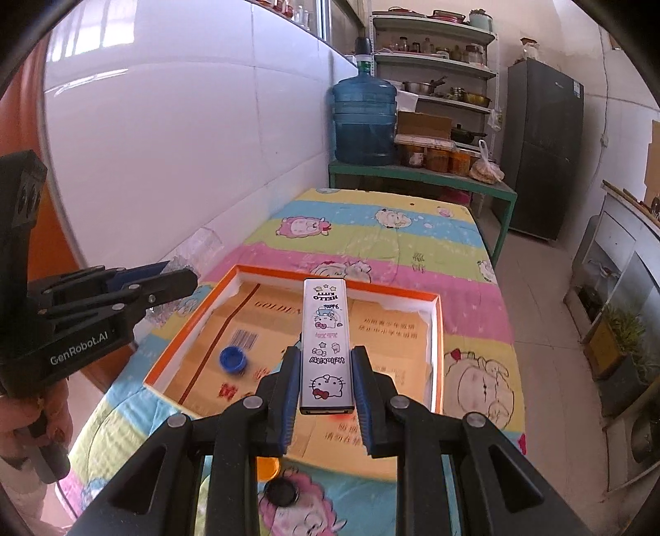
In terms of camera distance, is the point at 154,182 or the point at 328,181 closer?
the point at 154,182

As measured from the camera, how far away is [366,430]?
73 millimetres

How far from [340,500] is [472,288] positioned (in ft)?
1.166

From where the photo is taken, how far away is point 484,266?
0.413 meters

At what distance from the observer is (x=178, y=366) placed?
0.265 m

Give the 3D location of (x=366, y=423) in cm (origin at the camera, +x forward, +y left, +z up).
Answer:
(7.5, -1.3, -4.5)

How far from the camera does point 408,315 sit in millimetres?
322

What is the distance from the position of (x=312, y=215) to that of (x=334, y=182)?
523mm

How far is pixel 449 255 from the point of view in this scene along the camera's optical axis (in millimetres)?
438

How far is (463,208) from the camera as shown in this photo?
64.1cm

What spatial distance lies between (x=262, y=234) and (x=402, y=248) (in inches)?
11.42

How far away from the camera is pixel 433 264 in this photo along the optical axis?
1.371 ft

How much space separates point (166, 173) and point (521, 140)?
2.076 meters

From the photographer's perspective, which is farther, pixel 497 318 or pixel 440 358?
pixel 497 318

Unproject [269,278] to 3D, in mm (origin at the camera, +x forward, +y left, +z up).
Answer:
(373, 88, 14)

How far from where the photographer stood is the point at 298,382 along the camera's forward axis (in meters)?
0.104

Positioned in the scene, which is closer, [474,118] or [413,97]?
[413,97]

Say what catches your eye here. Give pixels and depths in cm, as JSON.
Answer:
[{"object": "striped cartoon cloth", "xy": [392, 243], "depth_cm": 47.2}, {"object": "white Hello Kitty case", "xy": [325, 346], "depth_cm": 12.3}, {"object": "black cap", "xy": [282, 492], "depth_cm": 16.1}, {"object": "blue cap", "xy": [233, 359], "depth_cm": 26.6}]
